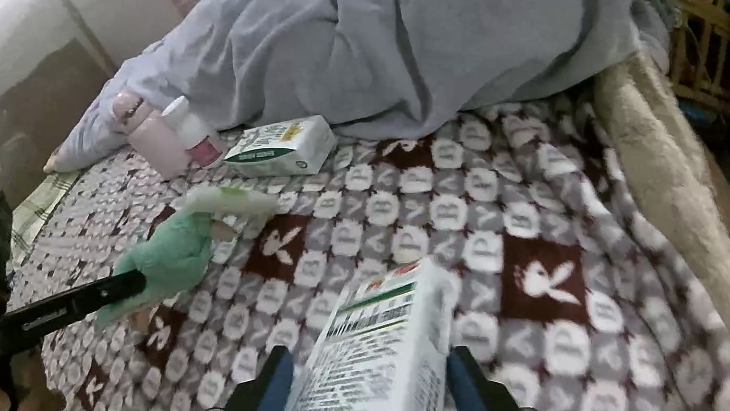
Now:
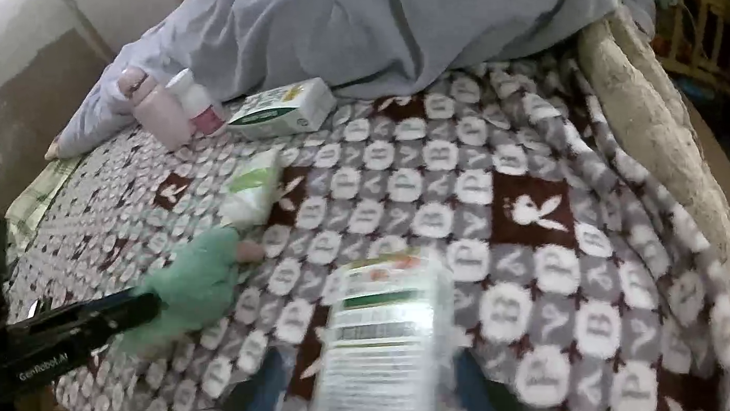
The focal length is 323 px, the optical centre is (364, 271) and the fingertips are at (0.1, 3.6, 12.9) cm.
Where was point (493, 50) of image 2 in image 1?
[506, 92]
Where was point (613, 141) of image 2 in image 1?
[631, 202]
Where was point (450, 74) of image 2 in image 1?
[459, 116]
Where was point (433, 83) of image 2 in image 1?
[441, 127]
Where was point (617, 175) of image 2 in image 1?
[634, 241]
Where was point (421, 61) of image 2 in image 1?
[429, 103]
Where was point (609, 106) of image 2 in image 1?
[626, 159]
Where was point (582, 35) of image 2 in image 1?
[600, 78]
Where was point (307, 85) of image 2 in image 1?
[307, 124]
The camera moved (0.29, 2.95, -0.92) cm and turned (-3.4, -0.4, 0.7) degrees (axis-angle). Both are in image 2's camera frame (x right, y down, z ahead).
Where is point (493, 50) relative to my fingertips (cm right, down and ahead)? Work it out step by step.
In image 1: (506, 92)
Lens distortion: too large to triangulate
Depth by eye ~ 19.5 cm
Right of the camera ~ 10.1 cm
Down from the camera ~ -17.4 cm
Offset = (right, down, depth) - fingertips = (10.1, -17.4, 19.5) - (0.1, 3.6, 12.9) = (10.0, -21.0, 6.6) cm
Between the fingers? no
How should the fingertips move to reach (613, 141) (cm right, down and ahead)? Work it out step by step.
In image 1: (631, 202)
Lens distortion: too large to triangulate
Depth by eye ~ 14.0 cm
Right of the camera ~ 15.1 cm
Down from the camera ~ -7.9 cm
Offset = (right, down, depth) - fingertips = (15.1, -7.9, 14.0) - (0.1, 3.6, 12.9) = (15.0, -11.5, 1.1) cm
Between the fingers? no
